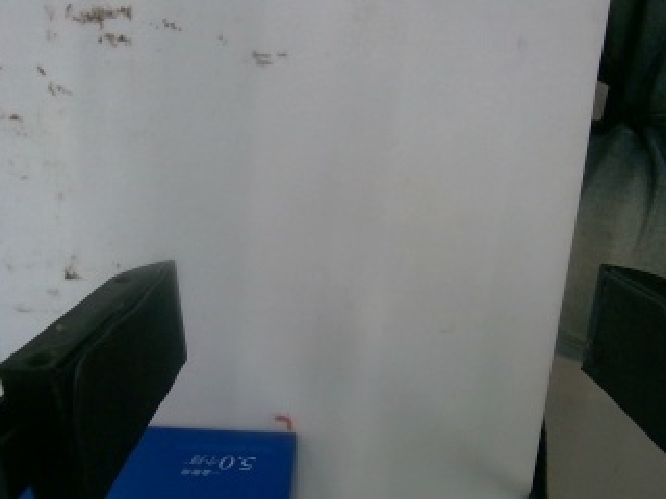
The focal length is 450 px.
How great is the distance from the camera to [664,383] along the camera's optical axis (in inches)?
2.86

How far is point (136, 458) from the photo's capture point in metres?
0.222

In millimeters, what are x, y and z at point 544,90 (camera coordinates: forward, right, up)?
(219, 103, 78)

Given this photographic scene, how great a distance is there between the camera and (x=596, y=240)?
13.38 inches

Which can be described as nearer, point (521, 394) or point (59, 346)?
point (59, 346)

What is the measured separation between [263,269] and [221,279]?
2.2 cm

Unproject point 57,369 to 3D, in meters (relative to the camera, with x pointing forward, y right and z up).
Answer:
(0.060, -0.037, -0.016)

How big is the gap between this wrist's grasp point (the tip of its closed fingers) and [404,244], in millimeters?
121

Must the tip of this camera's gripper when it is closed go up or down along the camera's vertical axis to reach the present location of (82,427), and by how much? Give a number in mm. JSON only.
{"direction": "down", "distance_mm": 18}

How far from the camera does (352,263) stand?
9.17 inches

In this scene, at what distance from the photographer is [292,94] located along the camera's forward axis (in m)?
0.216

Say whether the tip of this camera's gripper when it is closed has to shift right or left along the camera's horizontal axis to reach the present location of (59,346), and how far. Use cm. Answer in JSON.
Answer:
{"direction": "left", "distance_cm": 5.0}

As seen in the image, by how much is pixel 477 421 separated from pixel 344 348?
0.088 m

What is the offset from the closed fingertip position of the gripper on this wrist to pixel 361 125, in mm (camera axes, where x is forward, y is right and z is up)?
(106, 3, 68)

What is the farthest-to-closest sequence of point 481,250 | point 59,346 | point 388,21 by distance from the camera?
1. point 481,250
2. point 388,21
3. point 59,346

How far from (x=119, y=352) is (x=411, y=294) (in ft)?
0.593

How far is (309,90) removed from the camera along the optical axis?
0.216 meters

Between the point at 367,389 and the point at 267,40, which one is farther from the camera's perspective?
the point at 367,389

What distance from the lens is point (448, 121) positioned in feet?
0.722

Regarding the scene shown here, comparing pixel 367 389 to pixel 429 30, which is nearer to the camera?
pixel 429 30

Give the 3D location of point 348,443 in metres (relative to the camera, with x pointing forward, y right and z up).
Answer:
(0.253, 0.009, -0.109)

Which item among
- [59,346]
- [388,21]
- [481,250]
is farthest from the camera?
[481,250]

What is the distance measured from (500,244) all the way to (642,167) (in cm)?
21.0

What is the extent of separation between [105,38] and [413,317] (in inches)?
7.95

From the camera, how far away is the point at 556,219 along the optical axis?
0.231 metres

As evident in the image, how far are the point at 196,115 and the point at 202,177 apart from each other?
1.17 inches

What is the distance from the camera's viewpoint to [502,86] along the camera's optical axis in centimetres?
21.8
